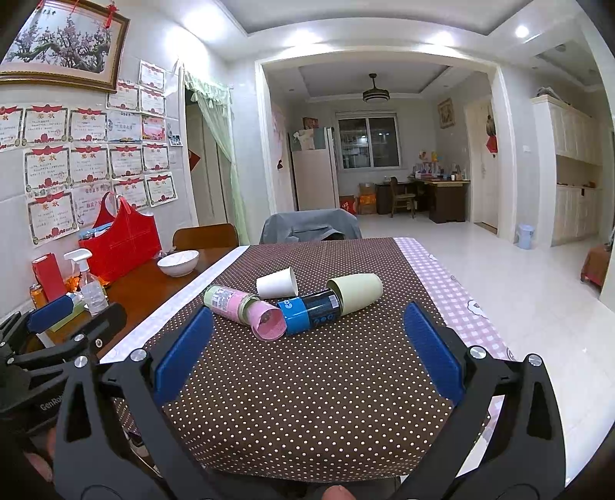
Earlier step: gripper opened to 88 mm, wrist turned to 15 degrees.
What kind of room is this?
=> A bright room in a home.
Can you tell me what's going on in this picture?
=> A black gripper with blue pads faces a few cups and cylindrical containers grouped on a table, with certificates on the wall and another room visible through a wide archway.
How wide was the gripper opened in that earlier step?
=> 88 mm
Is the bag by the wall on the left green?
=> No, it's red.
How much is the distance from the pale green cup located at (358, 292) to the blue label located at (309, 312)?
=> 10 centimetres
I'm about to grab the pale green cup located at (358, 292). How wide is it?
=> 7 centimetres
